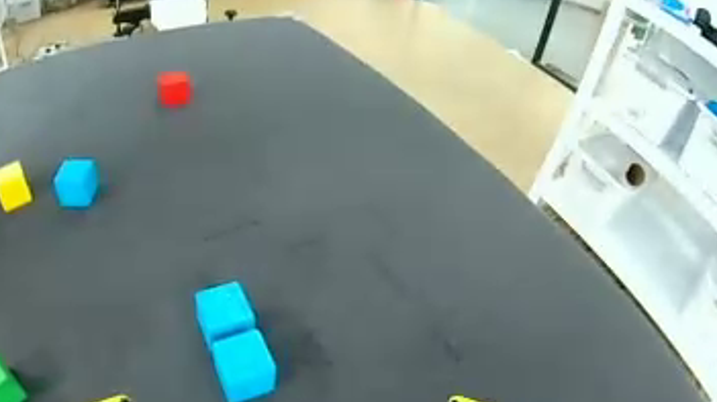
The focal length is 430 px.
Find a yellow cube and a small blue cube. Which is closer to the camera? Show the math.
Yellow cube: pixel (9, 180), depth ≈ 32.1 cm
Small blue cube: pixel (244, 364), depth ≈ 23.7 cm
Compare the depths: 23.7 < 32.1
Closer to the camera: small blue cube
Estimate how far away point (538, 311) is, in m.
0.321
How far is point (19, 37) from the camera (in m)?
2.684
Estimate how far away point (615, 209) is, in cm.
123.0
